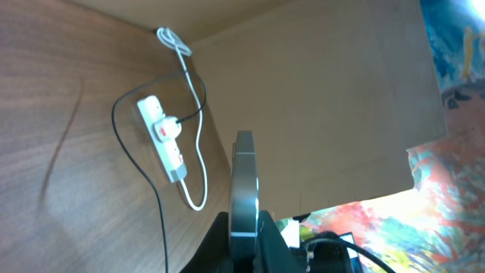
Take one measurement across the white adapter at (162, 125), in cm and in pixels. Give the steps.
Actual size ≈ 20.1 cm
Opposite edges: (150, 95), (184, 176)
Apparent size = √((184 - 150)² + (176 - 95)²) = 88 px
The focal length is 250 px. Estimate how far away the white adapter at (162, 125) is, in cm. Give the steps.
Distance from the camera = focal length · actual size / apparent size = 250 · 20.1 / 88 = 57.1 cm
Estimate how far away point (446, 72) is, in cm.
194.8
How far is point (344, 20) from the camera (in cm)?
78.9
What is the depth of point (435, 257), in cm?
231.5
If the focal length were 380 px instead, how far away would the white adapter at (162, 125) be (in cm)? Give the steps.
Distance from the camera = focal length · actual size / apparent size = 380 · 20.1 / 88 = 86.8 cm
